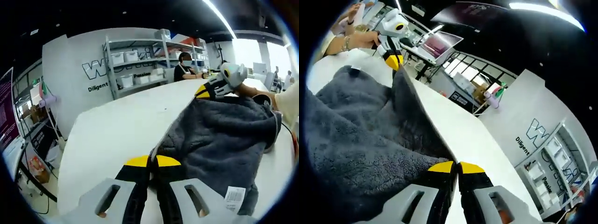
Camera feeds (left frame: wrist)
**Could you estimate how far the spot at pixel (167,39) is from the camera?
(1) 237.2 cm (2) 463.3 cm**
1

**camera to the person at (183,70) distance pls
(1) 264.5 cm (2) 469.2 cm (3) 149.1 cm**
3

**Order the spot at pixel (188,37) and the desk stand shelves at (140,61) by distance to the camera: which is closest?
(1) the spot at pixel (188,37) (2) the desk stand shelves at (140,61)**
2

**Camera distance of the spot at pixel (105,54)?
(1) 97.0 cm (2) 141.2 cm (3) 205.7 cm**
3

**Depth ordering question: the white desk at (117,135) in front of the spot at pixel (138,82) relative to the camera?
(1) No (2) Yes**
2

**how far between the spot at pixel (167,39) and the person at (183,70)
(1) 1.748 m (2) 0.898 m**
1

